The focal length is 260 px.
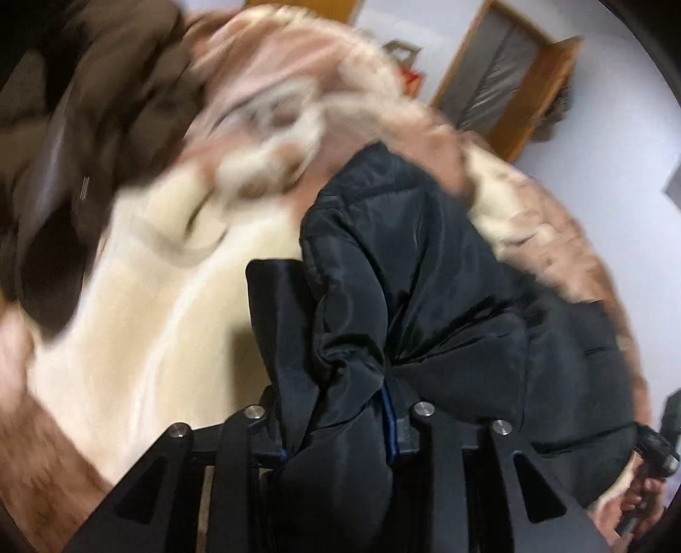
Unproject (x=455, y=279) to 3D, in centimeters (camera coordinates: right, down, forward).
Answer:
(5.0, -0.6, 10.2)

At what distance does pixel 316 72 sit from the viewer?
24.9cm

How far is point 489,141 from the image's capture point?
2.196 metres

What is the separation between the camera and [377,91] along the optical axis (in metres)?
0.284

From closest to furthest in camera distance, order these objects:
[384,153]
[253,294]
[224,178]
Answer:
[253,294] → [384,153] → [224,178]

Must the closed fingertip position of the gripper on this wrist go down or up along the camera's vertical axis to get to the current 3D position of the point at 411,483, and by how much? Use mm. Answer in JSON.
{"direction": "down", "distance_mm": 27}

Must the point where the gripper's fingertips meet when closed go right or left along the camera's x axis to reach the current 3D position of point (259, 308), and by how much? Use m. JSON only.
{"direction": "left", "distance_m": 0.027}

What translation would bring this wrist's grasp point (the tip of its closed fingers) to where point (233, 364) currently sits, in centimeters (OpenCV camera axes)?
(-6.3, 0.9, 1.7)

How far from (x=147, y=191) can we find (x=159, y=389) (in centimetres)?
14.8

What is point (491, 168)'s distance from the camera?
414 millimetres

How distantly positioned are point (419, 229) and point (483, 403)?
0.077m

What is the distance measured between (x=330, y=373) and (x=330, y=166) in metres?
0.300

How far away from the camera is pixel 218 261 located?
0.577 ft

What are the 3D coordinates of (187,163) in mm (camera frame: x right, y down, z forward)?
(-131, -113, 183)

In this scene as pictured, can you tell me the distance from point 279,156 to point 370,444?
0.260 metres

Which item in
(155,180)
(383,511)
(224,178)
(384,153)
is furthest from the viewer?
(224,178)

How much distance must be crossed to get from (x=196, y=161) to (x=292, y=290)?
0.186 metres

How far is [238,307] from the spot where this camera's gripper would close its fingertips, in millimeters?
79

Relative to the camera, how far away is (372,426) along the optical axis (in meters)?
0.079

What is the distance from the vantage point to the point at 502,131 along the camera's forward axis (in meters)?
1.861

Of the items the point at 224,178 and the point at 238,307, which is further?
the point at 224,178

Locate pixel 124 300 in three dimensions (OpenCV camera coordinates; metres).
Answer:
(-0.139, 0.006, 0.131)

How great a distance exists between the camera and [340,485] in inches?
2.60

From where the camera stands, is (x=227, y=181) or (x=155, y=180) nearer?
(x=155, y=180)

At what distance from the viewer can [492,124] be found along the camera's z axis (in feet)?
6.918

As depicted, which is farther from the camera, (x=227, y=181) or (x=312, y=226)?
(x=227, y=181)

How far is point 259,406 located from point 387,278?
0.213 feet
